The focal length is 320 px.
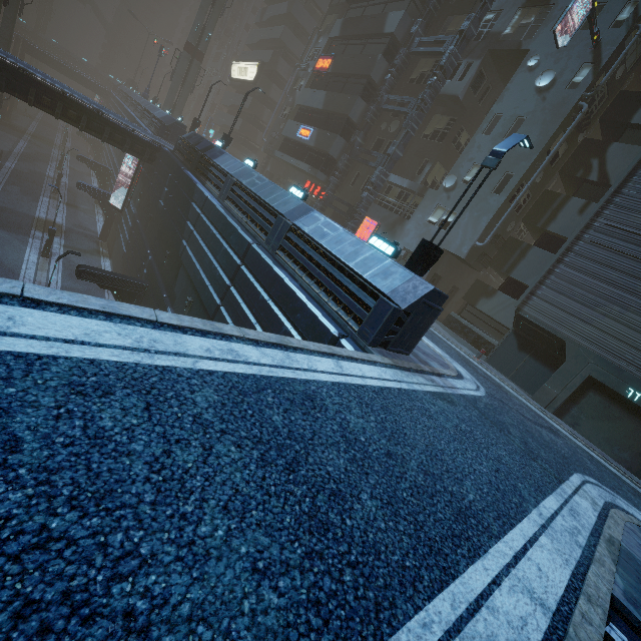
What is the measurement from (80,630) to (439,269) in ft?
73.5

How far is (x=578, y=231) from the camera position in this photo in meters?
14.1

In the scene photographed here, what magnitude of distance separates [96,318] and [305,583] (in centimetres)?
320

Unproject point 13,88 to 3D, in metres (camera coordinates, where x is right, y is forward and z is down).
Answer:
(-18.66, 19.48, -14.10)

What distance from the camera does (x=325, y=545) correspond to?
8.40ft

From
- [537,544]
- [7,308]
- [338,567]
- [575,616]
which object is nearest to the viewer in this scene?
[338,567]

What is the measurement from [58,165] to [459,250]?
5352 centimetres

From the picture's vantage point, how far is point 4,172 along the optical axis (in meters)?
34.5

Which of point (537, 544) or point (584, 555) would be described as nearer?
point (537, 544)

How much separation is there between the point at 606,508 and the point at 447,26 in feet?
101

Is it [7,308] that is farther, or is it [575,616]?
[575,616]

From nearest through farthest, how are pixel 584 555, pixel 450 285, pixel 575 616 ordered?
pixel 575 616 → pixel 584 555 → pixel 450 285

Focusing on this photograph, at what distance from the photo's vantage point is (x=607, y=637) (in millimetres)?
3920

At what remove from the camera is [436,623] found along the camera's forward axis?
2.50 meters

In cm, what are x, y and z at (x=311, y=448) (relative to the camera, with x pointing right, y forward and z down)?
(-9, 349, 139)

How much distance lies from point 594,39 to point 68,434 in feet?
84.6

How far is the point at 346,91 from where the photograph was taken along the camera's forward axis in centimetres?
2617

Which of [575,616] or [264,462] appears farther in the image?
[575,616]

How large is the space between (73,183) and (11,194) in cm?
1372

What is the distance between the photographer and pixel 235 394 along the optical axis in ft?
11.7

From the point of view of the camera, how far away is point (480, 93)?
22547mm

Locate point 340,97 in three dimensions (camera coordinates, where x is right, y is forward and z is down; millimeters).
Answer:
(1584, 26000, -18078)

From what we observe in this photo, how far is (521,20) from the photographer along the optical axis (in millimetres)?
19703
